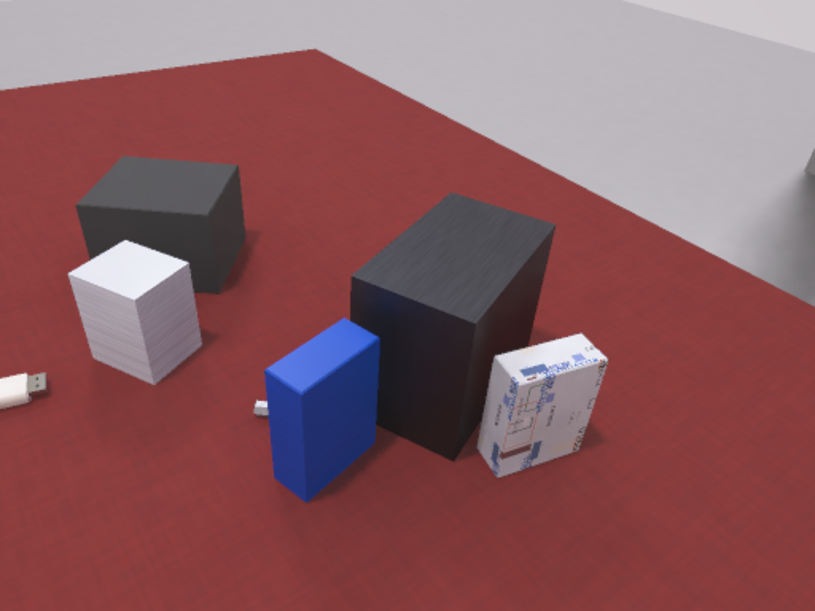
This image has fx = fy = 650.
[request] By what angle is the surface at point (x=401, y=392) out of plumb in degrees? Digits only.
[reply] 0
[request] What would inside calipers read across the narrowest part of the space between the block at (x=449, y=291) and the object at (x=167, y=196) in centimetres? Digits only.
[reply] 14
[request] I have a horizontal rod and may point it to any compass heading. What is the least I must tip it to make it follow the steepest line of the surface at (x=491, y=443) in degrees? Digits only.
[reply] 90
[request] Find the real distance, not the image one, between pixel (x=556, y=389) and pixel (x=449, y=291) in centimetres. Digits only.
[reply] 7
